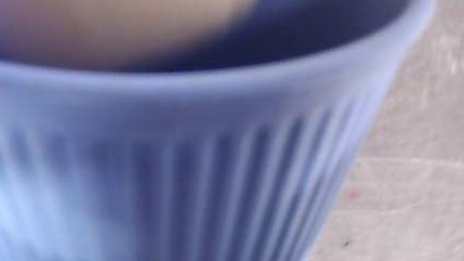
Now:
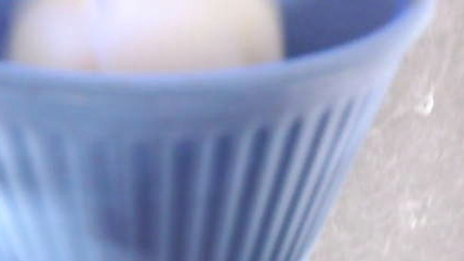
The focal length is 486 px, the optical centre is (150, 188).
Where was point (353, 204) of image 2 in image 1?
hidden
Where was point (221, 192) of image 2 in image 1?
moved
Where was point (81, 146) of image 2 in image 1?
moved
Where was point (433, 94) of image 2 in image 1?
out of view
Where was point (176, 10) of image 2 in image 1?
out of view
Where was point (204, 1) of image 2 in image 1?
out of view
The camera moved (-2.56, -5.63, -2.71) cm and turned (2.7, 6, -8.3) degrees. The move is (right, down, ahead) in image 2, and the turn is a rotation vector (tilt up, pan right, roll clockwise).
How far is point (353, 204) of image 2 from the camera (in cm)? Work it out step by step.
Same point in image 1: hidden, so can't triangulate
Estimated depth ≈ 29.6 cm
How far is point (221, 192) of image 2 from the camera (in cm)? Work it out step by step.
Same point in image 1: it moved, so can't triangulate
Estimated depth ≈ 6.4 cm
